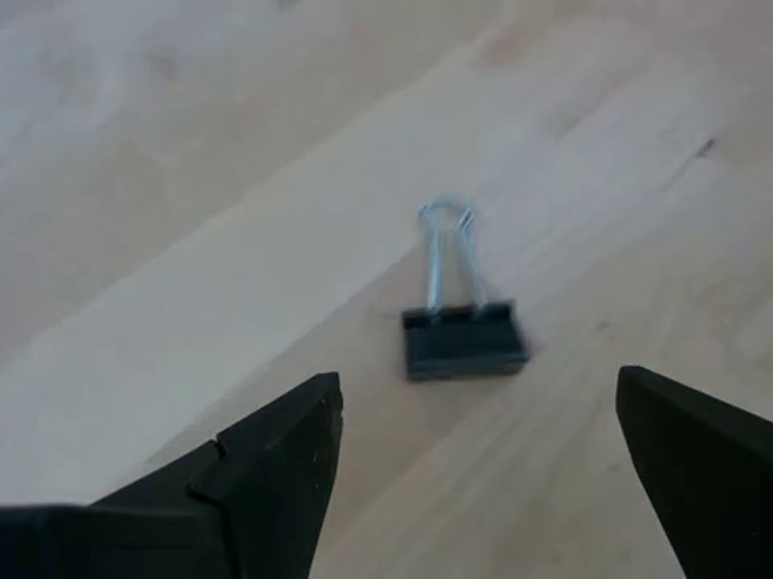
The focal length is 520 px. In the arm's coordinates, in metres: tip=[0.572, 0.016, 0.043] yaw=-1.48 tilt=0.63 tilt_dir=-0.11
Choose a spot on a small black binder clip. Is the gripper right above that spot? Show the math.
Small black binder clip: at (462, 338)
Where the gripper would land: (445, 398)
Error right in the image ≈ 0.003 m
Error up in the image ≈ 0.016 m
Image right, in the arm's axes = (cos(yaw), sin(yaw)) = (cos(-1.48), sin(-1.48)) = (0.091, -0.996)
Image up, in the arm's axes = (-sin(yaw), cos(yaw)) = (0.996, 0.091)
Move = error right × image right + error up × image up = 0.003 × (0.091, -0.996) + 0.016 × (0.996, 0.091) = (0.016, -0.002) m
New position = tip + move = (0.572, 0.016) + (0.016, -0.002) = (0.588, 0.014) m
Length of the move = √(0.016² + (-0.002)²) = 0.016 m
Lined up (within 0.02 m)? 0.016 < 0.02, so yes
